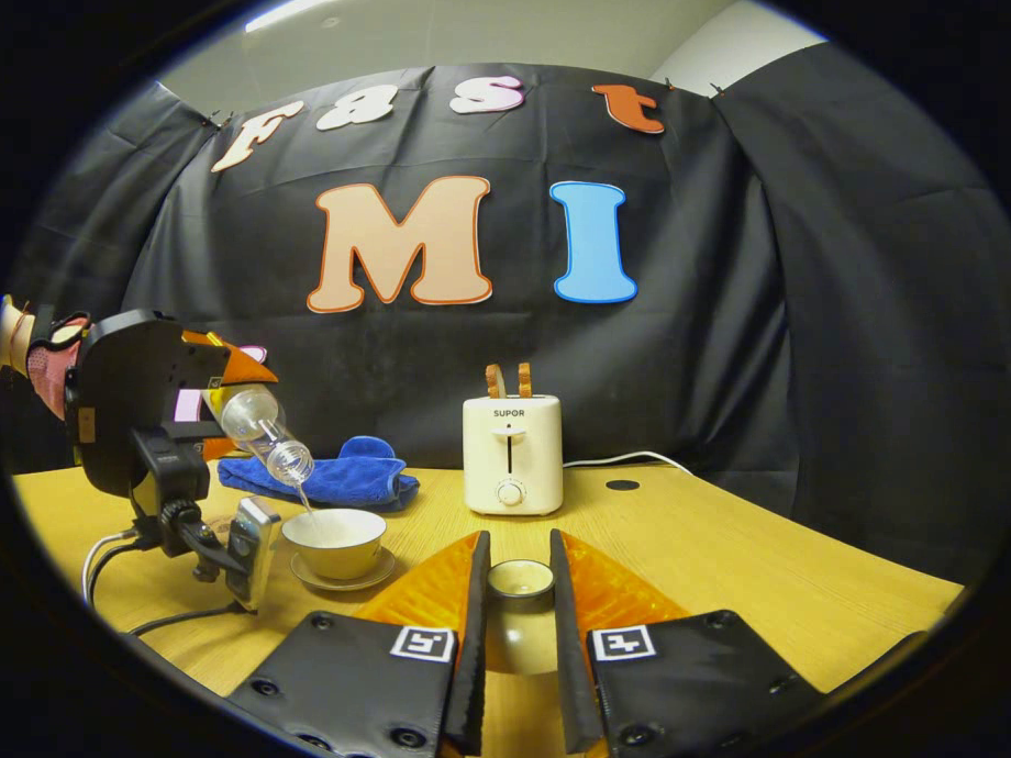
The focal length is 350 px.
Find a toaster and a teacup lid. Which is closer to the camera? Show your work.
Toaster: pixel (512, 453), depth ≈ 41.2 cm
Teacup lid: pixel (520, 580), depth ≈ 11.5 cm
Compare the depths: 11.5 < 41.2
Closer: teacup lid
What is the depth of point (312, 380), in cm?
65.8
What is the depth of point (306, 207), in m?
0.61
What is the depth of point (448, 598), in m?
0.09
